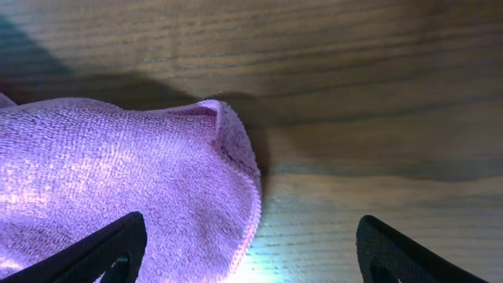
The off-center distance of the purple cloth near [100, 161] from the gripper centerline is 8.1 centimetres to the left.
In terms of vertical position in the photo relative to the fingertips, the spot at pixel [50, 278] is further down.
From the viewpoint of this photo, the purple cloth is 13.8 centimetres away.
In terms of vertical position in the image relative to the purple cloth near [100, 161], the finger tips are further down.
